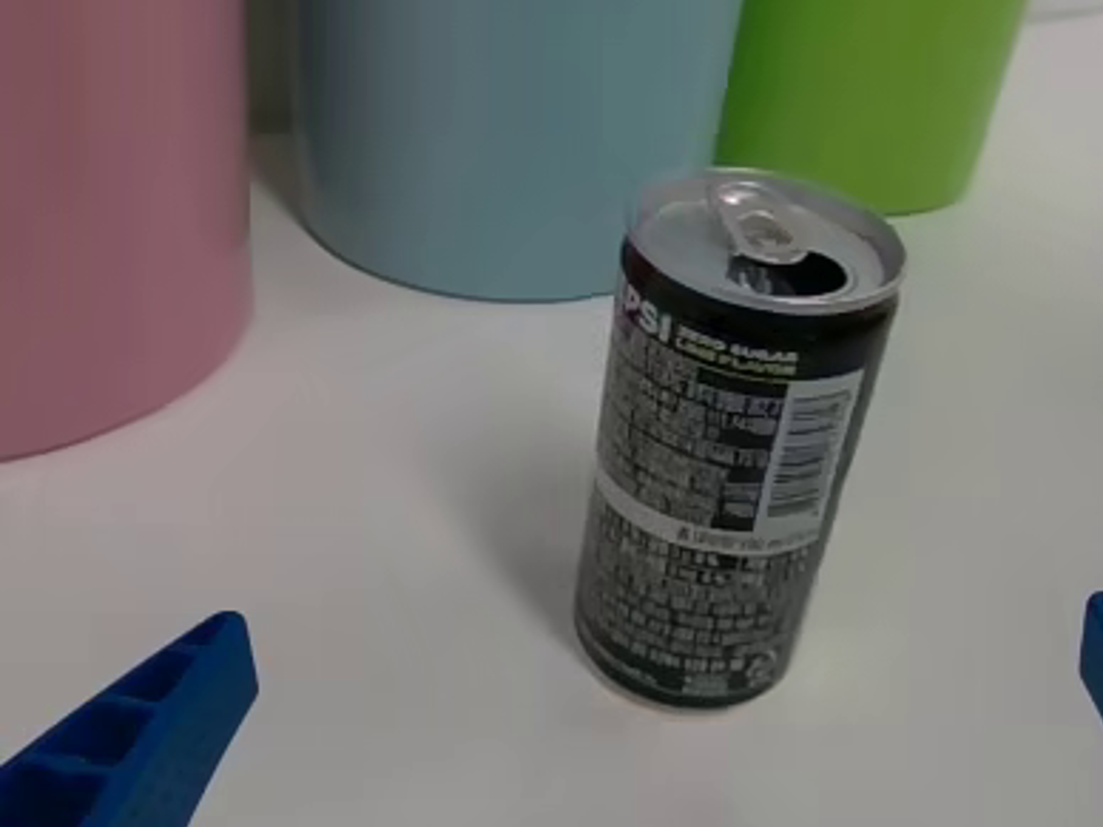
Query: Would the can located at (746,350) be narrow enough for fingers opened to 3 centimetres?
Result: No.
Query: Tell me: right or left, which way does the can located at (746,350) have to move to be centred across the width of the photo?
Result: left
